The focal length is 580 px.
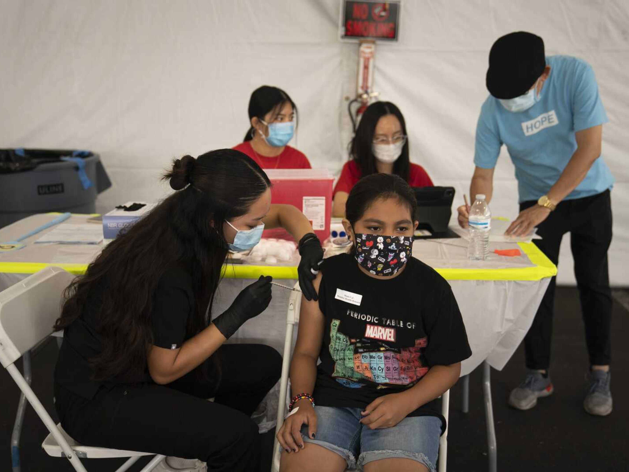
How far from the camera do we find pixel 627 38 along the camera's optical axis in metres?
3.43

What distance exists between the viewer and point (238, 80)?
3.65 meters

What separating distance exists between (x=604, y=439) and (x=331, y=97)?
7.92 feet

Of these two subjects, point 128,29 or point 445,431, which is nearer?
point 445,431

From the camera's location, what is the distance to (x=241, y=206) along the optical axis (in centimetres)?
153

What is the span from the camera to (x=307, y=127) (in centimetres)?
371

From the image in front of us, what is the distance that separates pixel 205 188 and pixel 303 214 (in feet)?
2.07

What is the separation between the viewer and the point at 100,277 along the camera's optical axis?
151cm

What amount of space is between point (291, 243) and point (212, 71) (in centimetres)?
193

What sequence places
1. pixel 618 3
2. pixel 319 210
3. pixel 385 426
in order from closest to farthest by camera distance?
pixel 385 426 → pixel 319 210 → pixel 618 3

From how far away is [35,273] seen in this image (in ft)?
5.61

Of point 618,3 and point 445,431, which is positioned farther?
point 618,3

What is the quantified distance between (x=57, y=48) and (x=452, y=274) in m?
3.01

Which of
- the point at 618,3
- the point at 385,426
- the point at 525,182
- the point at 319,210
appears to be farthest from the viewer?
the point at 618,3

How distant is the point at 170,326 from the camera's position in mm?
1440

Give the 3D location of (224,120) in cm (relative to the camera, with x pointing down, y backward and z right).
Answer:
(-75, -373, -58)

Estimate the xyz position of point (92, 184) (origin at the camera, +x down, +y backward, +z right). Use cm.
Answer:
(-32, -358, -136)

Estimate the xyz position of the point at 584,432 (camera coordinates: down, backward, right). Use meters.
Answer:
(0.79, -2.30, 1.09)

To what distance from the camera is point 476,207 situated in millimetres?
2185

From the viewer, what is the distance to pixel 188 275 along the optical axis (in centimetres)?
149

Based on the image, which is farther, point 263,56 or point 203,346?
point 263,56

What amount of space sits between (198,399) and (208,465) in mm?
169

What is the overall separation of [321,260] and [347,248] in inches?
19.3
